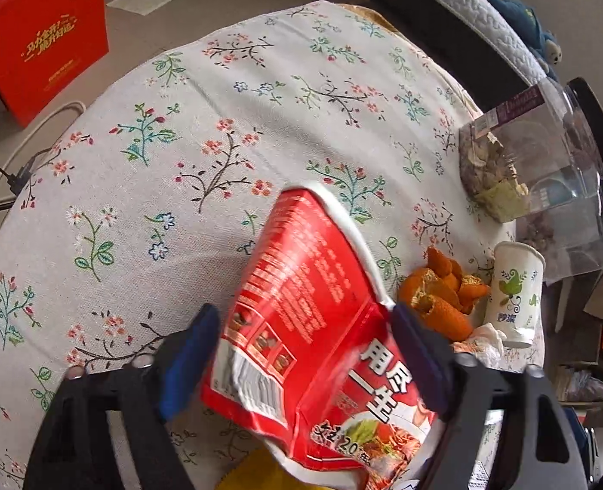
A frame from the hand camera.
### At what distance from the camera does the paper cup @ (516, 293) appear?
Maybe 0.156 meters.

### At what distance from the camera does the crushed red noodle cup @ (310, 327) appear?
Maybe 0.085 meters.

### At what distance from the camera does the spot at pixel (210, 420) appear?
Maybe 0.104 meters.

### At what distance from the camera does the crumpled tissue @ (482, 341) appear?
Maybe 0.150 meters.

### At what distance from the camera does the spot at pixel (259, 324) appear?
Maybe 0.071 meters.

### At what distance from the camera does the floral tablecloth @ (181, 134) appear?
Maybe 0.126 meters.

